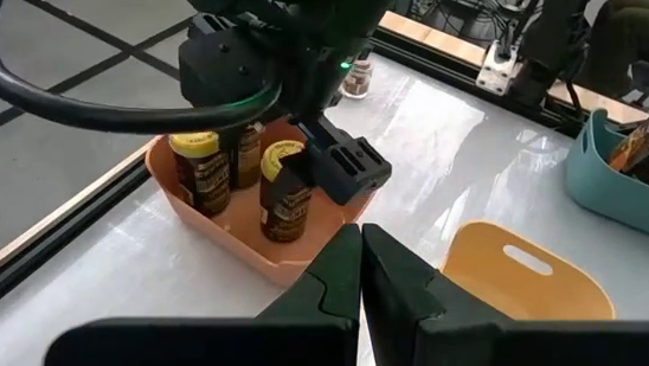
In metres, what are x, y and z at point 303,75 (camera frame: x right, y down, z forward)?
(-0.012, -0.064, 0.229)

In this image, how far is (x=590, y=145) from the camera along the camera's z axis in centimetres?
47.5

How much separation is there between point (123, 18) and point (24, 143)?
1039 millimetres

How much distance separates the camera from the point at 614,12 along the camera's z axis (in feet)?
5.662

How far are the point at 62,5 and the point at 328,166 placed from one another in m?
2.643

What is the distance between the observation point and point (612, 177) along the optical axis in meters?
0.453

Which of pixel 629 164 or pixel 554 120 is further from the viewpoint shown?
pixel 554 120

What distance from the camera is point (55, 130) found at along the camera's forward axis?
5.131 ft

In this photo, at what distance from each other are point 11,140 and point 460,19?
8.409 feet

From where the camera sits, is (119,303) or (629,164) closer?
(119,303)

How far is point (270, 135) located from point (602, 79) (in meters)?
2.057

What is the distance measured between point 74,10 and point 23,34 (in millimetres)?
330

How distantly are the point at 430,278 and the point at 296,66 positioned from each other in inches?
7.10

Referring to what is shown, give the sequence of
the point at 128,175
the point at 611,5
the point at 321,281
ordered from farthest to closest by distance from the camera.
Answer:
the point at 611,5, the point at 128,175, the point at 321,281

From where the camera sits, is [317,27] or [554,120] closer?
[317,27]

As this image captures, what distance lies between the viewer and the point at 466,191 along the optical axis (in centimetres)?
50.3

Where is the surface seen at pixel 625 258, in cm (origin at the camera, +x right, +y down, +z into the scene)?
(37.3, 9.4, 46.8)

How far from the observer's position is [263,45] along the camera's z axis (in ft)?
0.717

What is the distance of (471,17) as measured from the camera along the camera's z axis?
254.5 cm

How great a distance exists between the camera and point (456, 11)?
2509 millimetres

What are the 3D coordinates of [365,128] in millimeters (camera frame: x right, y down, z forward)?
(59, -79, 554)

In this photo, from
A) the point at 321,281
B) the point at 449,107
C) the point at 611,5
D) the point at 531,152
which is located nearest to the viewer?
the point at 321,281

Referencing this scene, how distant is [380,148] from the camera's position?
0.532 meters
